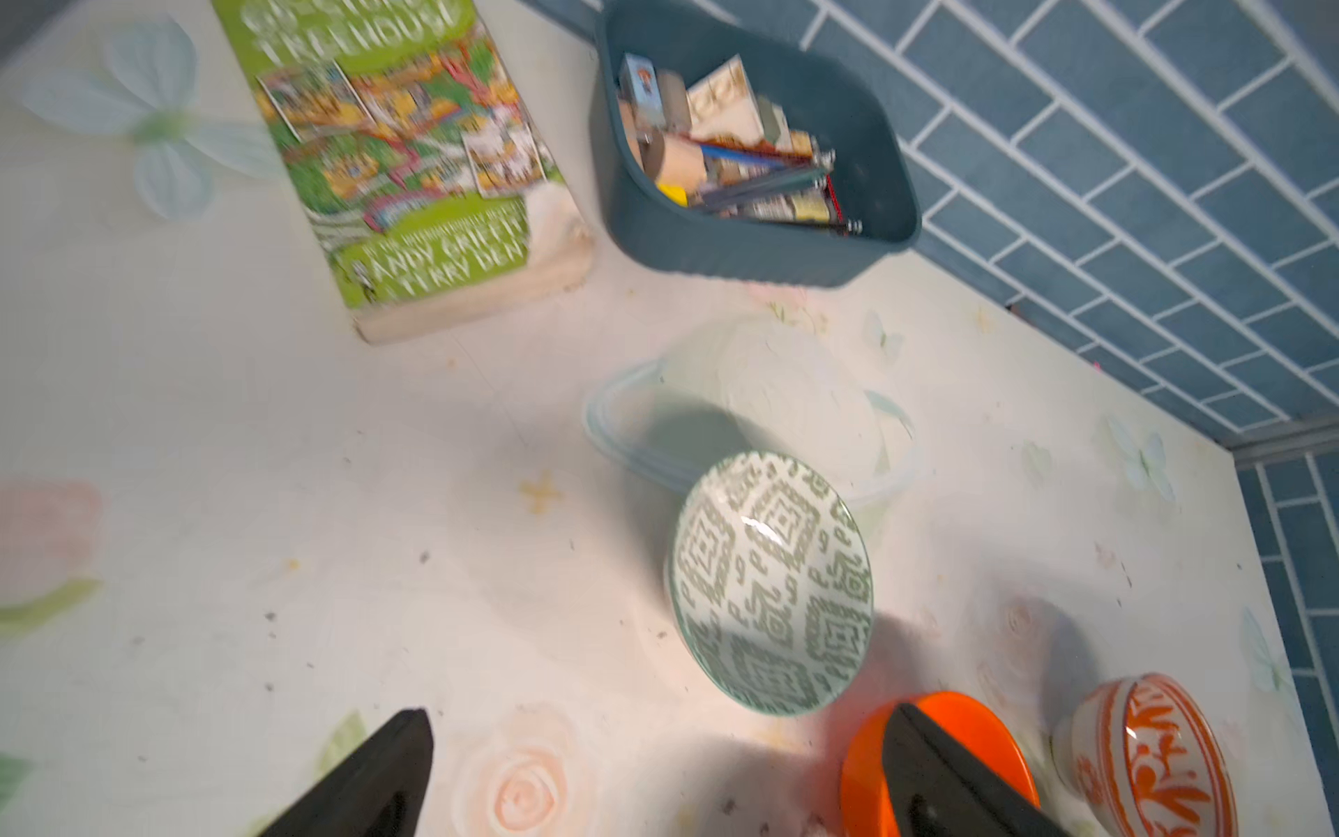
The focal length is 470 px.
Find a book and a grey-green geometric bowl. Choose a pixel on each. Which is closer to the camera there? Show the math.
Book: pixel (443, 219), depth ≈ 24.3 cm
Grey-green geometric bowl: pixel (769, 582), depth ≈ 27.4 cm
Compare the depths: 24.3 < 27.4
Closer: book
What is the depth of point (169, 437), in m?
0.20
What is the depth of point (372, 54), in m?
0.26
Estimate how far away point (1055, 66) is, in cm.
34.4
